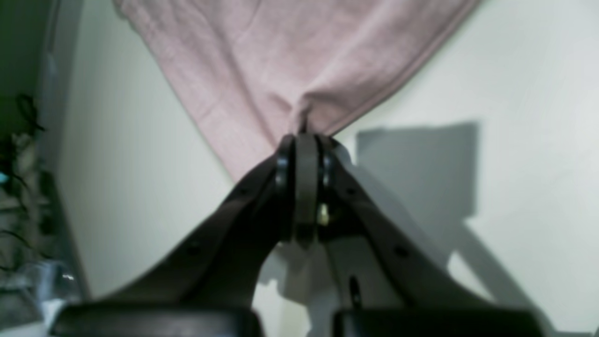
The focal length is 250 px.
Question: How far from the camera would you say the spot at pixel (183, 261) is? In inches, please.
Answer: approximately 2.3 in

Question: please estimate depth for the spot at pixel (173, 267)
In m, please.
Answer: approximately 0.057 m

